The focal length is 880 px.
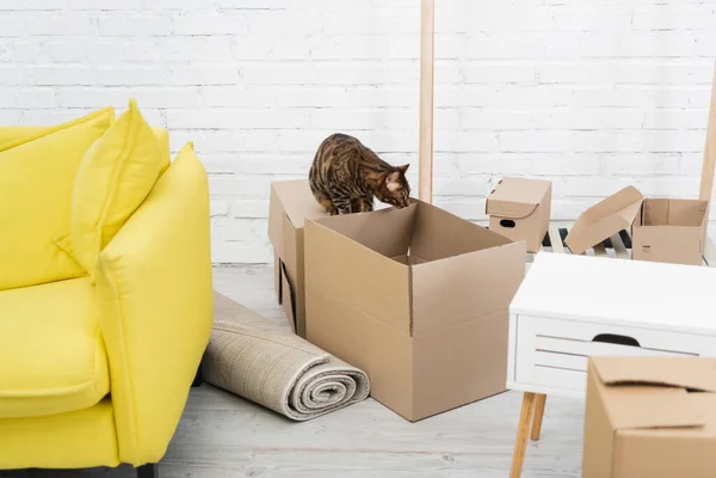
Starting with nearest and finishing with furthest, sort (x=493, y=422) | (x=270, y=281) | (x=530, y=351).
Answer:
(x=530, y=351), (x=493, y=422), (x=270, y=281)

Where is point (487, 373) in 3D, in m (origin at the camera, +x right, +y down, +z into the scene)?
(0.31, 0.32, 2.07)

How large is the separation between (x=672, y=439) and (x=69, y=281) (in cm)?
128

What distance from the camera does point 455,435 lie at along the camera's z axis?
1940 millimetres

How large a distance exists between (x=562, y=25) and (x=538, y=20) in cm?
8

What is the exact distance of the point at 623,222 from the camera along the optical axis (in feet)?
8.45

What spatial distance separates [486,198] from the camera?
2.96 meters

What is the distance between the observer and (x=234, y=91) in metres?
2.94

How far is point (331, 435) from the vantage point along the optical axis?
196 cm

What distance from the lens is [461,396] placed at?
2.04 m

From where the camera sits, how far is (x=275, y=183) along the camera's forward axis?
2684 millimetres

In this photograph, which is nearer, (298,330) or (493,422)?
(493,422)

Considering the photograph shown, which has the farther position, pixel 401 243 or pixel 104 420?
pixel 401 243

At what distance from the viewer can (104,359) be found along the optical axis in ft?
5.04

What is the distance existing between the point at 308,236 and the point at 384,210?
0.22 m

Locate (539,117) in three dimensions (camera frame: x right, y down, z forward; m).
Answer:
(0.61, -0.40, 2.92)

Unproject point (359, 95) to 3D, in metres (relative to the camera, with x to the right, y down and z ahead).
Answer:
(0.01, -0.48, 2.93)

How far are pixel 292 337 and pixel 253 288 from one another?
2.25ft

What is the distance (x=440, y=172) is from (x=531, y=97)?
39 cm

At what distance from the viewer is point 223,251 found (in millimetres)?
3102

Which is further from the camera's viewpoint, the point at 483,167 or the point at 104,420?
the point at 483,167

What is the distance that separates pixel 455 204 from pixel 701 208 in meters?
0.80

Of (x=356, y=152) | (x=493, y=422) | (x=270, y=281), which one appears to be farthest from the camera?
(x=270, y=281)
